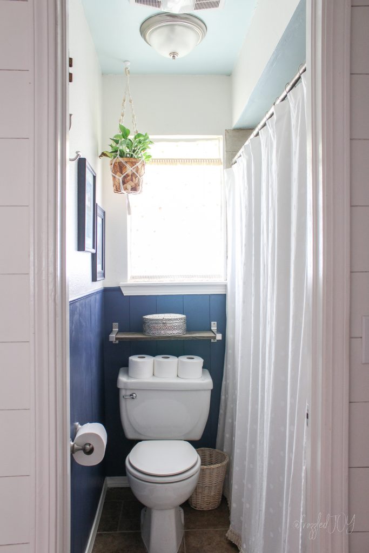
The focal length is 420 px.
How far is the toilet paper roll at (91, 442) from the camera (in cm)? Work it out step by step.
Endpoints: (89, 423), (89, 466)
Real size ≈ 12.2 cm
Size in pixels = 466 - 423 = 43 px
Depth = focal length × real size / size in pixels = 420 × 12.2 / 43 = 119.2 cm
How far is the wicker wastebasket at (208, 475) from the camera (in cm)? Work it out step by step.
Endpoints: (212, 448), (202, 511)
Real size ≈ 34.7 cm
Size in pixels = √((212 - 202)² + (511 - 448)²) = 64 px
Depth = focal length × real size / size in pixels = 420 × 34.7 / 64 = 227.7 cm
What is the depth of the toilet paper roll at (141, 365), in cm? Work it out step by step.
Endpoints: (128, 366), (153, 366)
Real size ≈ 14.2 cm
Size in pixels = 153 - 128 = 25 px
Depth = focal length × real size / size in pixels = 420 × 14.2 / 25 = 238.6 cm
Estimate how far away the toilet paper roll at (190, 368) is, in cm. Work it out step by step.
Endpoints: (177, 367), (202, 367)
Real size ≈ 14.0 cm
Size in pixels = 202 - 177 = 25 px
Depth = focal length × real size / size in pixels = 420 × 14.0 / 25 = 235.2 cm
